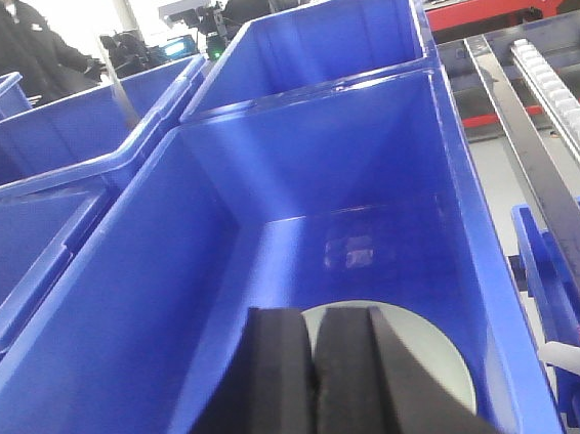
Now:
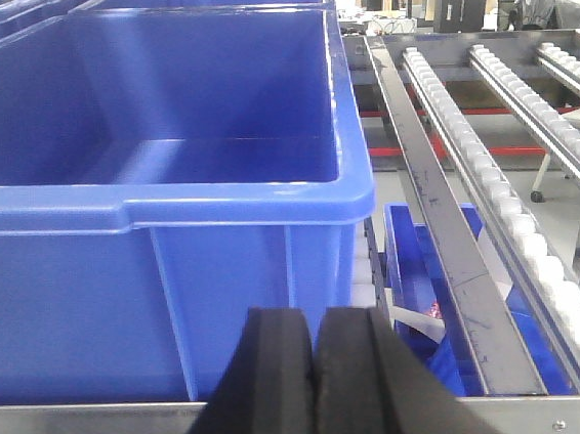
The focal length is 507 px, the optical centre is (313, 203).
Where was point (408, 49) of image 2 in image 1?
[516, 42]
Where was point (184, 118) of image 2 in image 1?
[302, 197]
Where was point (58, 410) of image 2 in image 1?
out of view
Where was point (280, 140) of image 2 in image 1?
[399, 203]
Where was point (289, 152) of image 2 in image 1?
[412, 217]
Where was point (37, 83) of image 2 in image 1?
[169, 208]
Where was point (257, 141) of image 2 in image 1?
[376, 208]
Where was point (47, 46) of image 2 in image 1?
[171, 168]
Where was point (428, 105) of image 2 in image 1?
[554, 117]
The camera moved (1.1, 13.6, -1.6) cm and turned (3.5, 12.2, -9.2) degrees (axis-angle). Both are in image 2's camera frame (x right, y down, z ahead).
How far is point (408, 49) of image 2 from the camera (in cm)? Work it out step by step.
Same point in image 1: (516, 42)
Lens distortion: small
Without the rotation = (516, 42) rotated by (-3.5, -12.2, 9.2) degrees = (416, 108)
Parallax in y = 108 - 49 = 59 px
Pixels from centre = 108 - 203 = -95 px
Depth = (focal length × move down - pixels from centre × move ahead) / parallax = (507 × 13.6 - (-95) × (-1.6)) / 59 = (6895.2 - 152) / 59 = 6743.2 / 59 = 114.3 cm
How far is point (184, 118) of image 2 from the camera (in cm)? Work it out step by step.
Same point in image 1: (302, 197)
Lens distortion: small
Without the rotation = (302, 197) rotated by (-3.5, -12.2, 9.2) degrees = (191, 218)
Parallax in y = 218 - 118 = 100 px
Pixels from centre = 218 - 203 = 15 px
Depth = (focal length × move down - pixels from centre × move ahead) / parallax = (507 × 13.6 - 15 × (-1.6)) / 100 = (6895.2 - (-24)) / 100 = 6919.2 / 100 = 69.2 cm
